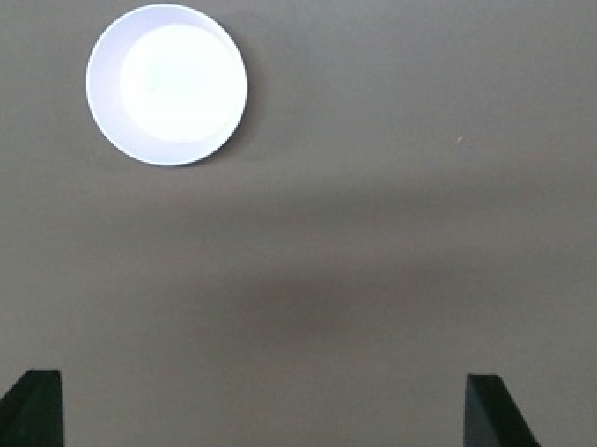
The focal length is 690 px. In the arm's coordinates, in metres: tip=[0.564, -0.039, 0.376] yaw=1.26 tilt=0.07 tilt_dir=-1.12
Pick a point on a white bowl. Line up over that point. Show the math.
White bowl: at (166, 73)
Spot straight below the gripper: (320, 143)
Offset right in the image ≈ -0.120 m
Offset up in the image ≈ 0.058 m
Image right, in the arm's axes = (cos(yaw), sin(yaw)) = (cos(1.26), sin(1.26)) = (0.306, 0.952)
Image up, in the arm's axes = (-sin(yaw), cos(yaw)) = (-0.952, 0.306)
Move = offset right × image right + offset up × image up = -0.120 × (0.306, 0.952) + 0.058 × (-0.952, 0.306) = (-0.092, -0.096) m
Goal = tip + move = (0.564, -0.039) + (-0.092, -0.096) = (0.472, -0.135) m
Distance to move = √((-0.092)² + (-0.096)²) = 0.133 m
Lined up before moving (within 0.02 m)? 0.133 ≥ 0.02, so no
